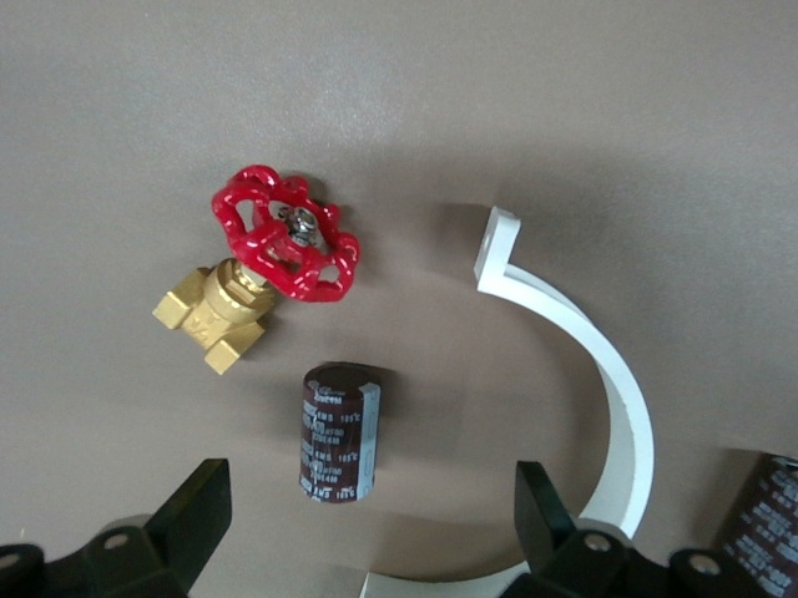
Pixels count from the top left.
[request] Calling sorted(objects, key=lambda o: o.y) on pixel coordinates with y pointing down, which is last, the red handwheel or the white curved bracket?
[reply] the white curved bracket
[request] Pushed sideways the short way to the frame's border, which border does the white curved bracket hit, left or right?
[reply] right
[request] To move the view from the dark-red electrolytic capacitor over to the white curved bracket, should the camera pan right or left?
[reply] right
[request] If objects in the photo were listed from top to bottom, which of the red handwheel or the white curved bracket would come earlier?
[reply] the red handwheel
